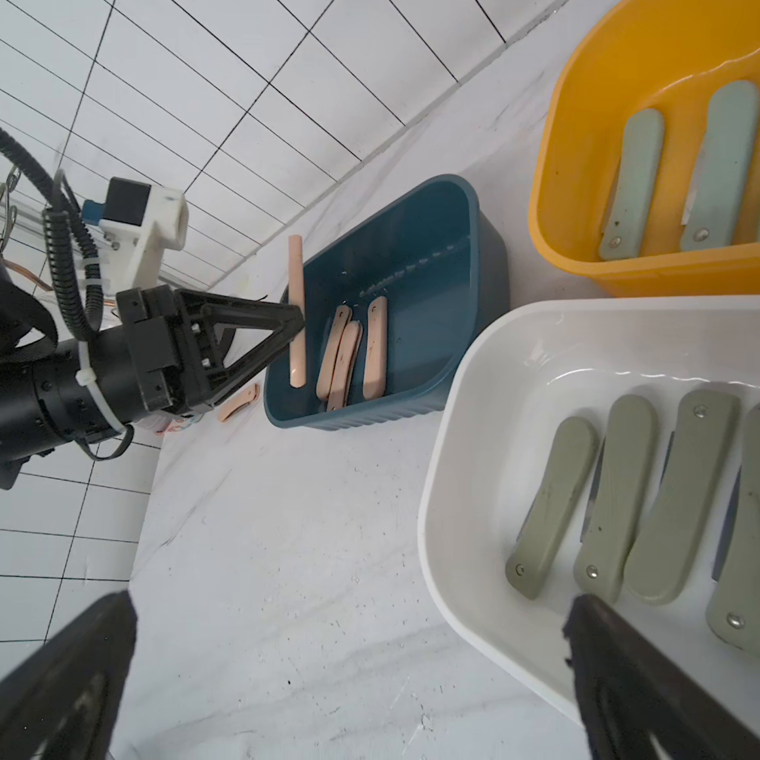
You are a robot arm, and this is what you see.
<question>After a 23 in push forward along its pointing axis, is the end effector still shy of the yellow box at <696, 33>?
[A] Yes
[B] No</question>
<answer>B</answer>
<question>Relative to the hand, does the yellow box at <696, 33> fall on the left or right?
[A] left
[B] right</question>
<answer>B</answer>
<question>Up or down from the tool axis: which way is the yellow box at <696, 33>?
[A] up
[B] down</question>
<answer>A</answer>
